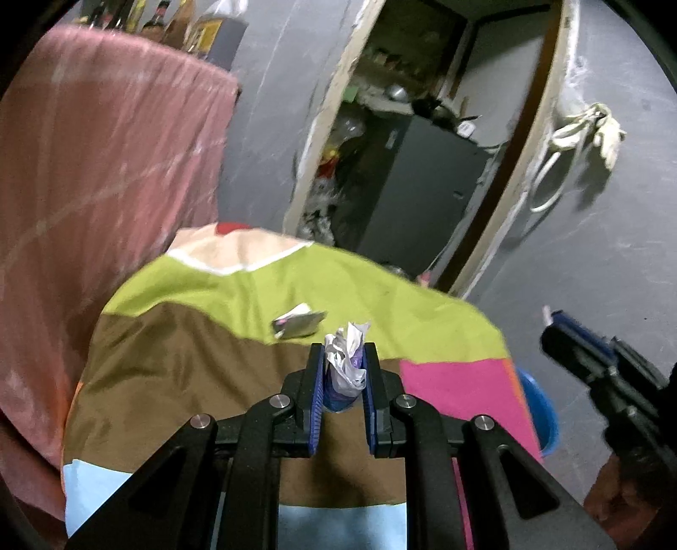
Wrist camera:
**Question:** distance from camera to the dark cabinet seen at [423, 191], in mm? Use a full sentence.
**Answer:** The camera is separated from the dark cabinet seen at [423, 191] by 1082 millimeters.

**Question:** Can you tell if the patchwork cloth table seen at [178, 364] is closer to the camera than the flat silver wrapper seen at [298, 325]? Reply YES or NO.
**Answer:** YES.

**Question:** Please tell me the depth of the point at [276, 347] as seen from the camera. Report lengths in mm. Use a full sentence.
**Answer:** In this image, the depth of the point at [276, 347] is roughly 224 millimeters.

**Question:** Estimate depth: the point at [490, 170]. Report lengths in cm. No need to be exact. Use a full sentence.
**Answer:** Looking through the camera, the point at [490, 170] is about 100 centimeters away.

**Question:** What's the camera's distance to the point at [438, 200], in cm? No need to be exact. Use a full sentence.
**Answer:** The z-distance from the camera to the point at [438, 200] is 113 centimeters.

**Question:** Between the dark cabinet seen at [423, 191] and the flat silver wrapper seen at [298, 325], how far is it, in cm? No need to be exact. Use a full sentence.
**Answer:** The segment joining the flat silver wrapper seen at [298, 325] and the dark cabinet seen at [423, 191] has a length of 106 centimeters.

